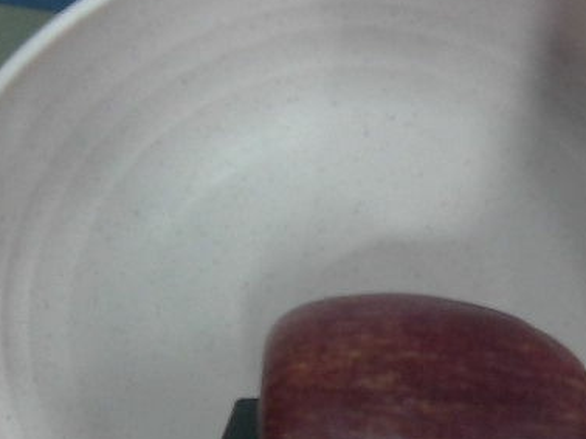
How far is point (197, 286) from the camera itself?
0.177 metres

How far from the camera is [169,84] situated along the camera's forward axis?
16.0 centimetres

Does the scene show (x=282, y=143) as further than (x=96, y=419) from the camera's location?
No

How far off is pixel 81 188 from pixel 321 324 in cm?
6.7

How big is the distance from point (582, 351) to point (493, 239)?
3.9 cm

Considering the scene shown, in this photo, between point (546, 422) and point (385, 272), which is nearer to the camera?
point (546, 422)

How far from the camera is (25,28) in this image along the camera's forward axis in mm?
170

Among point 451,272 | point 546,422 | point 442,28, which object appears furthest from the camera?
point 451,272

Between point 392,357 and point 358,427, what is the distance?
0.047 feet

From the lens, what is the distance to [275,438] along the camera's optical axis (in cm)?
12.2

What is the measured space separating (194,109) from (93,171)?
2.7 centimetres

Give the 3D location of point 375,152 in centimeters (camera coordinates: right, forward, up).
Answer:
(1.9, 16.7, 1.5)

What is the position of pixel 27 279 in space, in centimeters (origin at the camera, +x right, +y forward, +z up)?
(-6.1, 17.5, -1.4)

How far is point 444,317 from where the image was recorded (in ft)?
0.446

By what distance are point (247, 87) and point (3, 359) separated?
0.284 feet

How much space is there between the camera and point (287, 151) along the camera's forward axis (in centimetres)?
16.8

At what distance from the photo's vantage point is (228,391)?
184 millimetres

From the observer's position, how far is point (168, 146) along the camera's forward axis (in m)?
0.167

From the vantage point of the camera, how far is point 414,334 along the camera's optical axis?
13.0 centimetres

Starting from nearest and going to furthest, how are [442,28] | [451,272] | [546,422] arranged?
[546,422] → [442,28] → [451,272]

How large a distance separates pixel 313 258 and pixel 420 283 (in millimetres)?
27

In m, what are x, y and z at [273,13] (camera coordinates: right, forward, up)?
(-0.004, 0.151, 0.042)

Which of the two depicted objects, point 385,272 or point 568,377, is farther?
point 385,272
